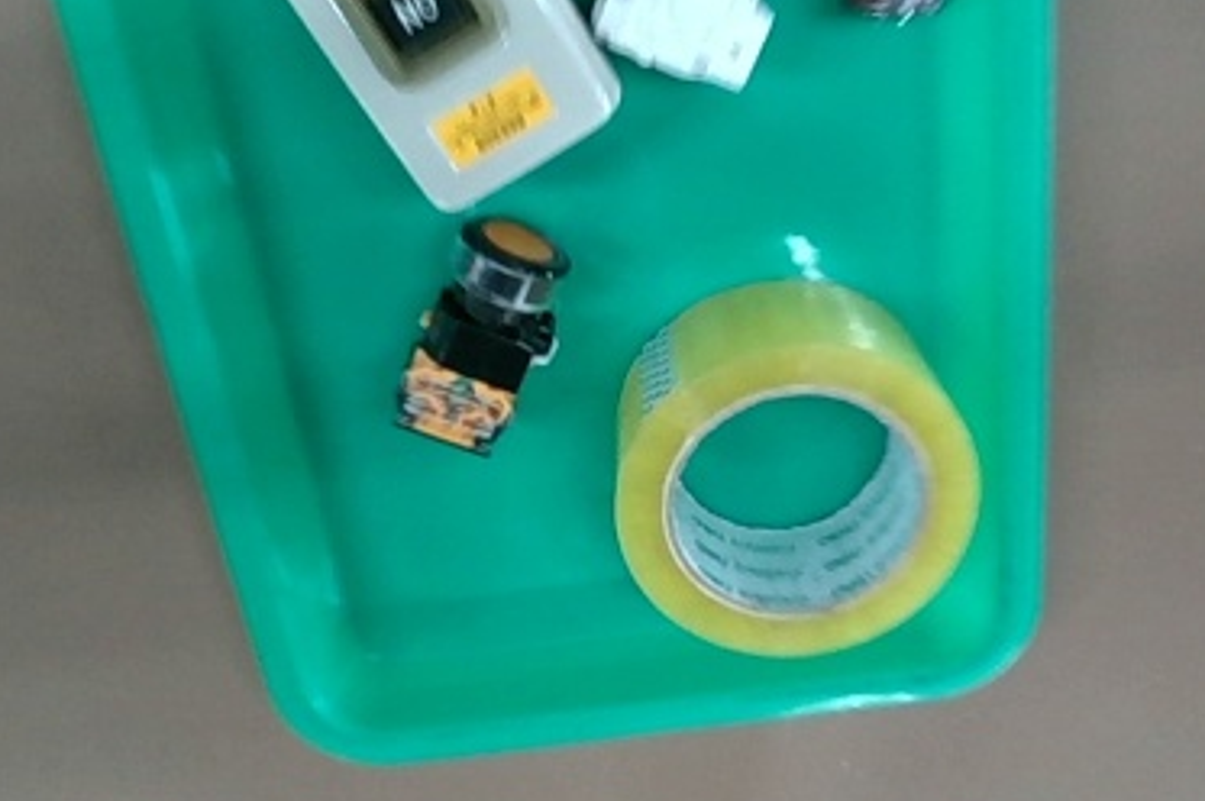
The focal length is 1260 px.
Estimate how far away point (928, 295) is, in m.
0.401
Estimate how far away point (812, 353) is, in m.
0.356
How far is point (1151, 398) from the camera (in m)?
0.422
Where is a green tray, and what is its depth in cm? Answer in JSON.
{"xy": [440, 602], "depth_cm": 44.5}
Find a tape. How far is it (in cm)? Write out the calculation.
Pixel: (828, 586)
Endpoints: (797, 282), (797, 654)
Span in the image = 654 - 282 = 372 px
True span ≈ 11.8 cm
Distance from the camera = focal length × true span / span in the image = 1260 × 11.8 / 372 = 40.0 cm
